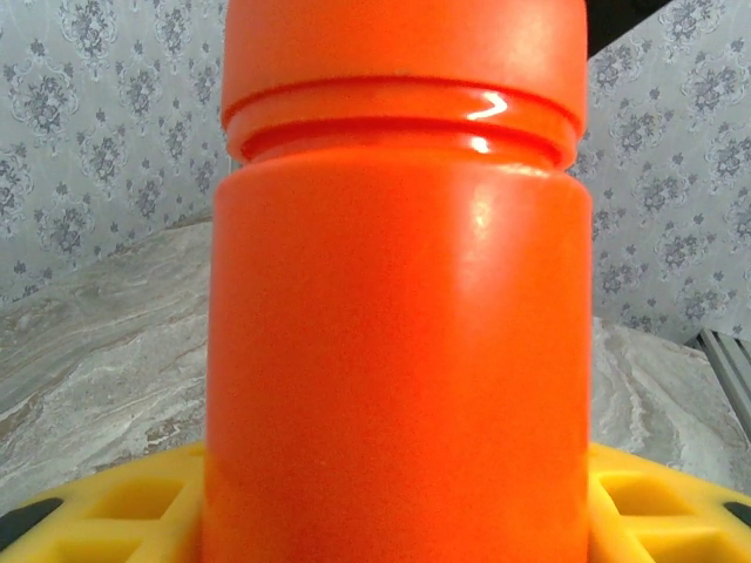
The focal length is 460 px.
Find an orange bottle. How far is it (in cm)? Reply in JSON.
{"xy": [400, 321], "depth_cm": 4.8}
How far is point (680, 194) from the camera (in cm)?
58.7
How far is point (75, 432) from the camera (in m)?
0.324
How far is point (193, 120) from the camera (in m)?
0.617
